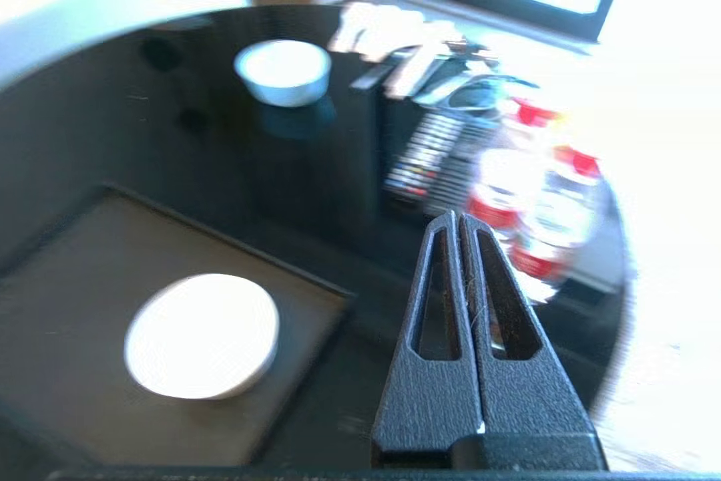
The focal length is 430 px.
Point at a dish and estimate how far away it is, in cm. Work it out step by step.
Pixel: (202, 334)
Opposite edges: (200, 399), (203, 274)
Apparent span = √((203 - 200)² + (399 - 274)²) = 125 px
True span ≈ 12.4 cm
Depth = focal length × true span / apparent span = 430 × 12.4 / 125 = 42.7 cm
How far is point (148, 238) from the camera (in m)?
0.515
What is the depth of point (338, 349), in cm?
45.2
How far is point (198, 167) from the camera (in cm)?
59.4
